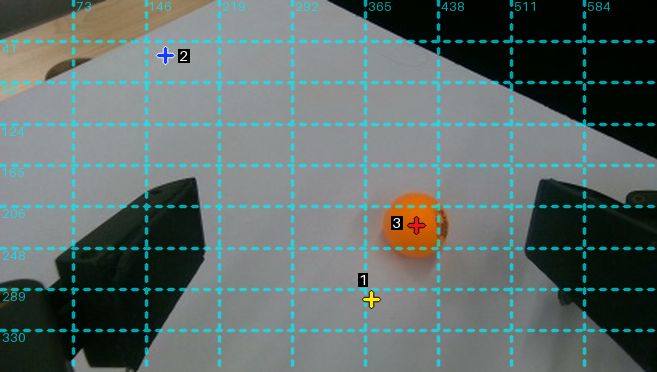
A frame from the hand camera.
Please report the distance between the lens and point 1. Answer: Approximately 7.9 inches.
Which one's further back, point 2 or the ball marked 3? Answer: Point 2, I'd say.
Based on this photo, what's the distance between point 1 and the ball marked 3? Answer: It comes to 2.1 inches.
